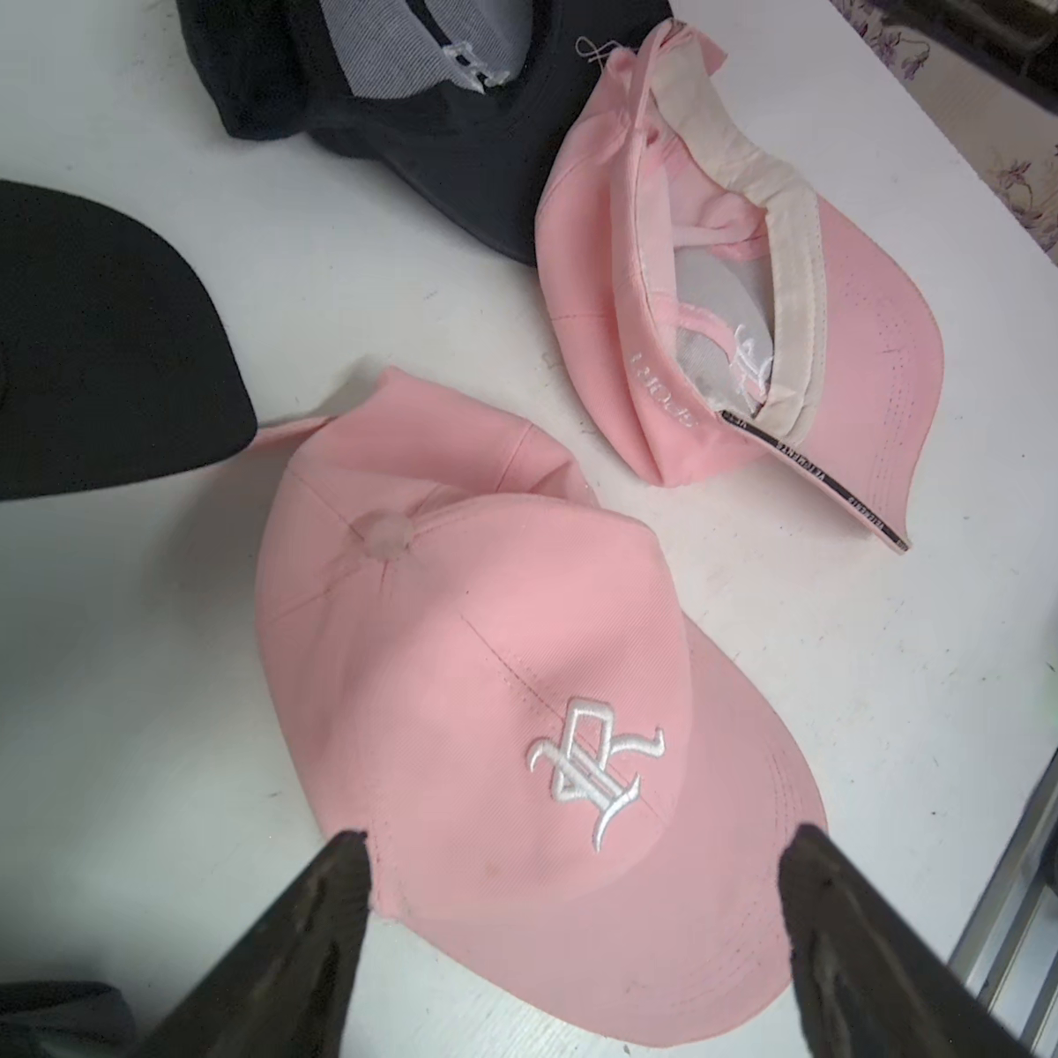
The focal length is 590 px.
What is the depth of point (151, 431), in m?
0.212
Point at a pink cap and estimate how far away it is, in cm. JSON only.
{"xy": [748, 336], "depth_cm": 33.1}
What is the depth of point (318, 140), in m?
0.307
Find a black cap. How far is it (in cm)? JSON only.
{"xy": [48, 317], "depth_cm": 23.0}
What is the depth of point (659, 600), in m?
0.232
